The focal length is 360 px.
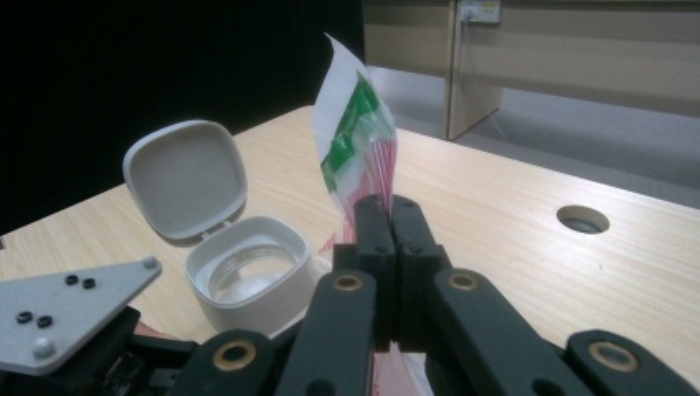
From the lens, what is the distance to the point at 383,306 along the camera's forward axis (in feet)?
0.258

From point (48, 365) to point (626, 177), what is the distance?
79.20 inches

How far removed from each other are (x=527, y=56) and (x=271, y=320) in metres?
1.674

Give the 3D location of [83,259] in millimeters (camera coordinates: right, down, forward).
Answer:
(-306, 71, 410)

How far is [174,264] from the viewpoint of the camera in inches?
15.25

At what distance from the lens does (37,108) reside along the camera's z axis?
0.750 m

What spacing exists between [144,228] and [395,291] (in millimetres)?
454

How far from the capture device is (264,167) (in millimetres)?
544

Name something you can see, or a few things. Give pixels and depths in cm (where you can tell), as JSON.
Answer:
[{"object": "small white container", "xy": [248, 276], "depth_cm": 26.6}, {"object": "bag", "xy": [355, 141]}]

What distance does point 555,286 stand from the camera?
317mm

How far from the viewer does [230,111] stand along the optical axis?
3.648 ft

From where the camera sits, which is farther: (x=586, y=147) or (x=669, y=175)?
(x=586, y=147)

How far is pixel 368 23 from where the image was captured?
6.439ft

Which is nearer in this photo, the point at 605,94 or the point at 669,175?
the point at 605,94

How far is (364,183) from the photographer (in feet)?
0.418

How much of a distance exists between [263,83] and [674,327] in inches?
45.31

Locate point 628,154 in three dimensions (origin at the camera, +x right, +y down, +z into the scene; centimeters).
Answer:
(137.1, -21.5, 175.1)

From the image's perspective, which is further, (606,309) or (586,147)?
(586,147)
